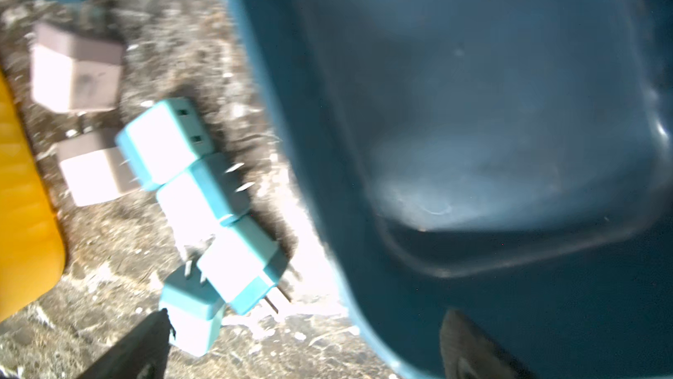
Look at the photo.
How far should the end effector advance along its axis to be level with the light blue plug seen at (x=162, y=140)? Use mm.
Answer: Roughly 96 millimetres.
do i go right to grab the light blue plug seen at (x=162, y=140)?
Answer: no
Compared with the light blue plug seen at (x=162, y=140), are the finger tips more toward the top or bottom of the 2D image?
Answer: Bottom.
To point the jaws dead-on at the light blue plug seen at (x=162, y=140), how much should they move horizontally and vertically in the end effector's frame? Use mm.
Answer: 86 millimetres to the left; 23 millimetres up.
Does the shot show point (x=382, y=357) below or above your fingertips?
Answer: Below.
